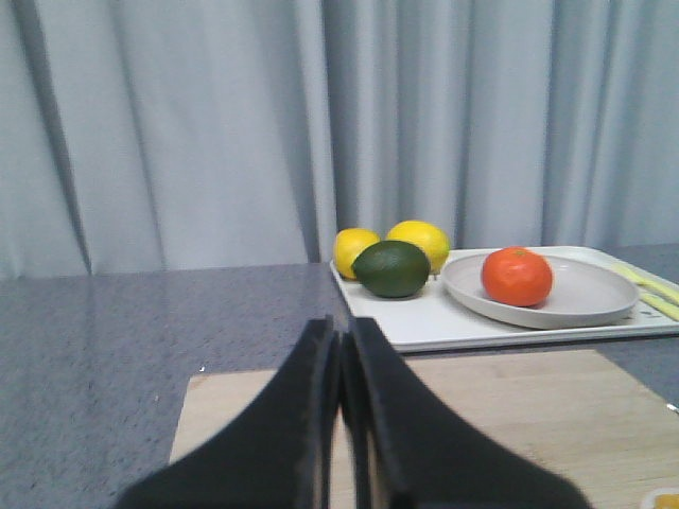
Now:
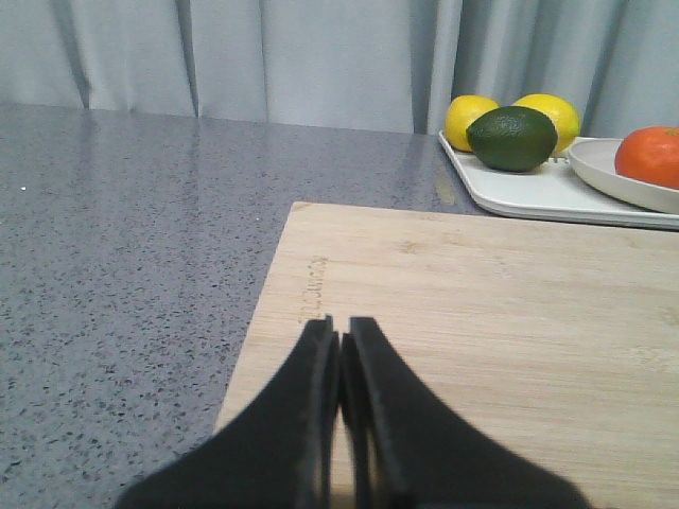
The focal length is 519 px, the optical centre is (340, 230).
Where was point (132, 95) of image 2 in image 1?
[18, 260]
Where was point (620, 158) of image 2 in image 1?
[484, 279]
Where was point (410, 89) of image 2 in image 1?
[299, 224]
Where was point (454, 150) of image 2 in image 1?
[345, 279]
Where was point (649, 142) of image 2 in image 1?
[504, 265]
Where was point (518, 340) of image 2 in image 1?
out of view
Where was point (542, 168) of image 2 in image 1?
[424, 289]
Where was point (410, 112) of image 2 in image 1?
[302, 244]
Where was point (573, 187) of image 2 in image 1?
[451, 307]
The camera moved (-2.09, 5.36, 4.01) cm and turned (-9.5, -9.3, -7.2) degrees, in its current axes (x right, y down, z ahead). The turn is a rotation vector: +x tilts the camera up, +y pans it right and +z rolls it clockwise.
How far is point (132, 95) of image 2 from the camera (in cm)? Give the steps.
In image 1: (18, 260)
Lens distortion: small
Without the rotation = (18, 260) rotated by (9.5, 9.3, 7.2) degrees = (126, 142)
Parallax in y = 142 - 95 = 47 px
Pixels from centre = 142 - 230 = -88 px
Depth = (focal length × move down - pixels from centre × move ahead) / parallax = (519 × 5.36 - (-88) × 4.01) / 47 = (2781.84 - (-352.88)) / 47 = 3134.72 / 47 = 66.7 cm
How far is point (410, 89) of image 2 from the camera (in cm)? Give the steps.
In image 1: (299, 224)
Lens distortion: small
Without the rotation = (299, 224) rotated by (9.5, 9.3, 7.2) degrees = (390, 137)
Parallax in y = 137 - 89 = 48 px
Pixels from centre = 137 - 230 = -93 px
Depth = (focal length × move down - pixels from centre × move ahead) / parallax = (519 × 5.36 - (-93) × 4.01) / 48 = (2781.84 - (-372.93)) / 48 = 3154.77 / 48 = 65.7 cm
